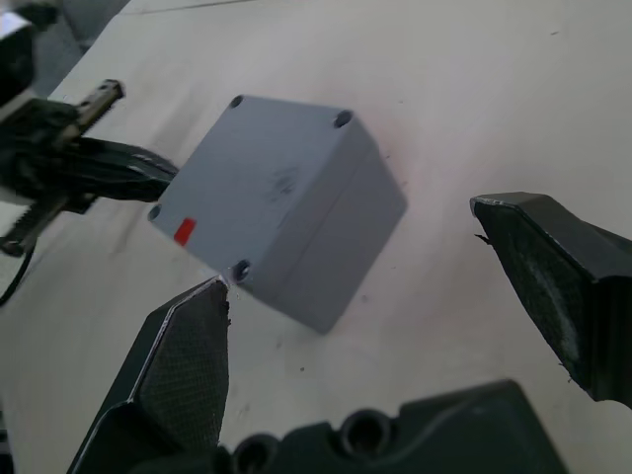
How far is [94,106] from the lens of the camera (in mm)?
226

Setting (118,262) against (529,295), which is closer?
(529,295)

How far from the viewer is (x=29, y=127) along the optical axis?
200 millimetres

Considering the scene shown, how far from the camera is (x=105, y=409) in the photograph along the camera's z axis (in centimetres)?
6.3

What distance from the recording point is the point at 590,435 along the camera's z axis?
0.104 m

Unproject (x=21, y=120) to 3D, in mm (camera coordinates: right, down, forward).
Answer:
(-155, -58, 200)

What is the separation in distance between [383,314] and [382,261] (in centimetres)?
2.3

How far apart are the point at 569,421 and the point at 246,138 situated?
0.450 ft

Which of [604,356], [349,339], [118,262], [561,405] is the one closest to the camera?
[604,356]

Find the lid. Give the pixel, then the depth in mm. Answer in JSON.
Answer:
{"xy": [259, 189], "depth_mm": 133}

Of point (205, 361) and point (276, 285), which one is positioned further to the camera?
point (276, 285)

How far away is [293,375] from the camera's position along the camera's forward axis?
147mm

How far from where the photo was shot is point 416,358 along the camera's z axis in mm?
130

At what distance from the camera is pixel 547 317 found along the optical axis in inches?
3.04

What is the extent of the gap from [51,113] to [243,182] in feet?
0.480

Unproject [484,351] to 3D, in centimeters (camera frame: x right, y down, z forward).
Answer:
(5.3, 3.7, 12.4)

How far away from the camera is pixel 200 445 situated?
72 millimetres

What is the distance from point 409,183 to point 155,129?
20.1cm
